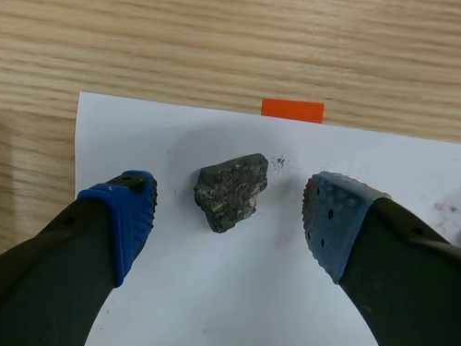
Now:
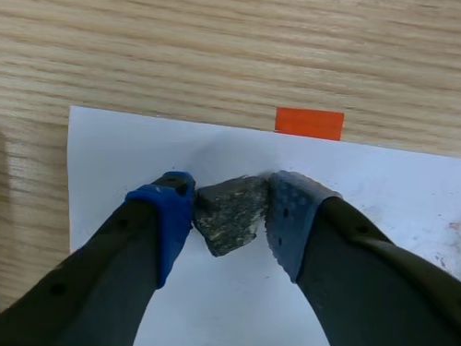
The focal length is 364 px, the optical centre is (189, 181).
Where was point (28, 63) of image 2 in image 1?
[33, 60]
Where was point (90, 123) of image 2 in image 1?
[90, 115]
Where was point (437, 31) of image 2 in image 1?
[403, 28]
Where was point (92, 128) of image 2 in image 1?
[92, 120]
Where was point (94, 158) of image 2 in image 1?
[93, 148]
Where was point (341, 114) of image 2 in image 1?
[321, 104]
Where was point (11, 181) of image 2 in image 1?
[14, 172]
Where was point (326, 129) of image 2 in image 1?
[309, 116]
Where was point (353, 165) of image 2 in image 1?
[334, 152]
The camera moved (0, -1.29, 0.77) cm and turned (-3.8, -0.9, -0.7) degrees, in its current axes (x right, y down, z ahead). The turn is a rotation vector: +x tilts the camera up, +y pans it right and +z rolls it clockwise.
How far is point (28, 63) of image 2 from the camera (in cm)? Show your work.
Same point in image 1: (33, 60)
Lens distortion: small
Corrected for the turn = (33, 60) rotated by (3.8, 0.9, 0.7) degrees = (38, 32)
Parallax in y = 32 - 63 = -31 px
Pixels from centre = 32 - 181 = -149 px
Depth = (focal length * move down - pixels from centre * move ahead) / parallax = (364 * (-1.29) - (-149) * 0.77) / (-31) = (-469.56 - (-114.73)) / (-31) = -354.83 / (-31) = 11.4 cm
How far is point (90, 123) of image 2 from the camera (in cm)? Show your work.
Same point in image 1: (90, 115)
Lens distortion: small
Corrected for the turn = (90, 115) rotated by (3.8, 0.9, 0.7) degrees = (96, 89)
Parallax in y = 89 - 123 = -34 px
Pixels from centre = 89 - 181 = -92 px
Depth = (focal length * move down - pixels from centre * move ahead) / parallax = (364 * (-1.29) - (-92) * 0.77) / (-34) = (-469.56 - (-70.84)) / (-34) = -398.72 / (-34) = 11.7 cm
